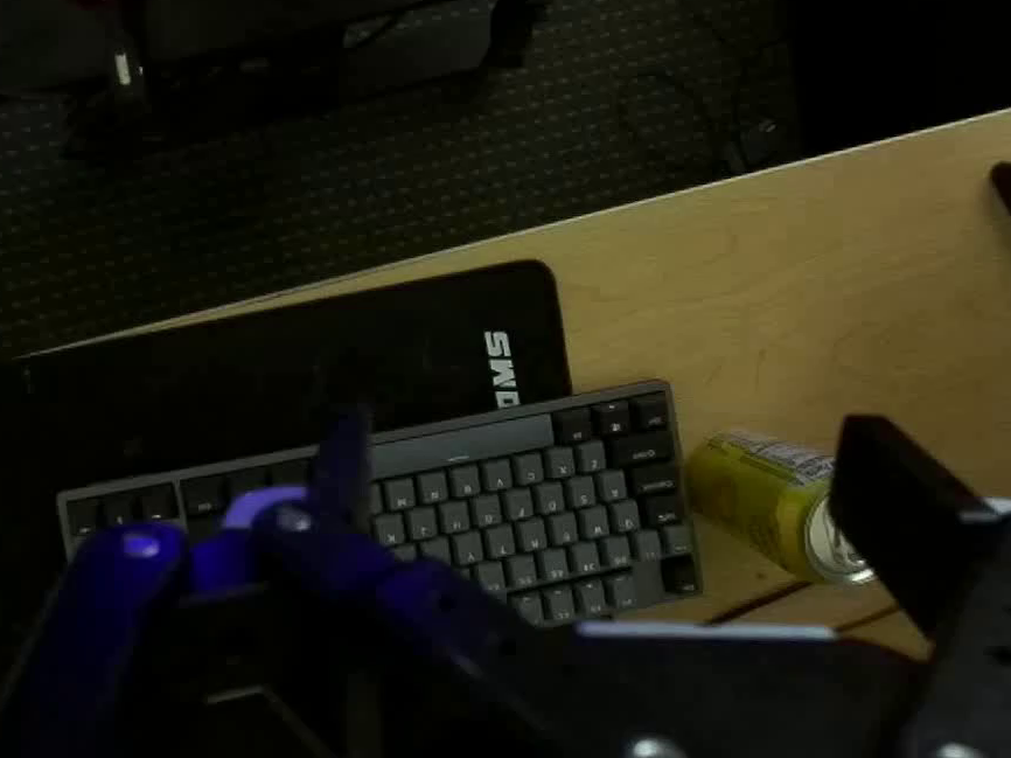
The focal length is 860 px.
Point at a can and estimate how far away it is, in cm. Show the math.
Location: (759, 479)
Opposite edges: (759, 551), (823, 454)
Size in pixels = sqrt((823 - 759)^2 + (551 - 454)^2) = 116 px
Actual size: about 6.4 cm
Distance = focal length * actual size / size in pixels = 860 * 6.4 / 116 = 47.4 cm
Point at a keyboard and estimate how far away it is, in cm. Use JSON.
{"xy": [525, 493], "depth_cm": 50.5}
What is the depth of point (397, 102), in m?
1.31
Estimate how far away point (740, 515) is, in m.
0.49
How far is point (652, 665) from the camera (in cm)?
9.1
